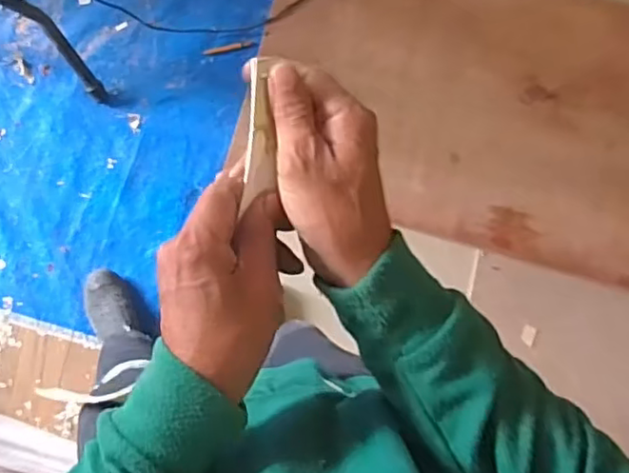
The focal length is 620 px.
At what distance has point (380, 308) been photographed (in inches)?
13.89

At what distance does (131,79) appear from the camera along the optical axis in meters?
1.37

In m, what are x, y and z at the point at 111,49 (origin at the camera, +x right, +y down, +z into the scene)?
(-0.466, -0.430, 1.332)

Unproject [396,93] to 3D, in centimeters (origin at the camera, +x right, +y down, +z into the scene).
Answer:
(16.8, -32.7, 146.2)

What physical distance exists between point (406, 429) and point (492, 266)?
3.588 ft

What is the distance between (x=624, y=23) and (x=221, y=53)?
81.9 cm

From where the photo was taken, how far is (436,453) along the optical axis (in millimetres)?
373

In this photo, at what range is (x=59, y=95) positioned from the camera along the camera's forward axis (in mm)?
1313

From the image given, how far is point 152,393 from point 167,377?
0.042 feet

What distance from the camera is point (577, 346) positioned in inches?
57.42

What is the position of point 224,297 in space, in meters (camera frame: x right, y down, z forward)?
(-0.050, 0.031, 0.333)

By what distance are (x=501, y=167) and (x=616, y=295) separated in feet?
1.13

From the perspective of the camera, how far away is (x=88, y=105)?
1.30 meters

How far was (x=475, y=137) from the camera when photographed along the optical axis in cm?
145.2

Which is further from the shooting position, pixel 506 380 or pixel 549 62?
pixel 549 62

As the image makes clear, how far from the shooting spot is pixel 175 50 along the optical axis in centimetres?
139.6

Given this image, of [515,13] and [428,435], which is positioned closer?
[428,435]

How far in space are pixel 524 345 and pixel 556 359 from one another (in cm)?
6.6

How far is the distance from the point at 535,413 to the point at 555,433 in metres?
0.01

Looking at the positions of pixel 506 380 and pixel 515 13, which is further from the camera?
pixel 515 13

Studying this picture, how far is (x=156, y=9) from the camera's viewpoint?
1323 millimetres
